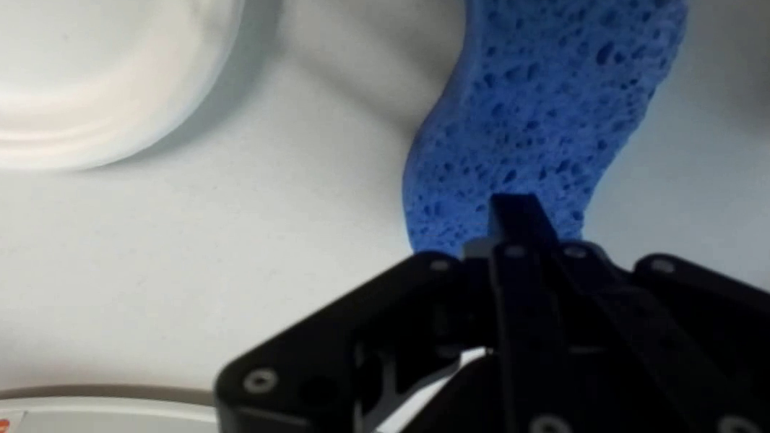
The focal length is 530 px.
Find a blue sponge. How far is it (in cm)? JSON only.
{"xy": [574, 18], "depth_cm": 15.5}
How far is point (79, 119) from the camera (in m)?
0.172
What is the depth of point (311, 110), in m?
0.186
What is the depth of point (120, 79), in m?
0.169
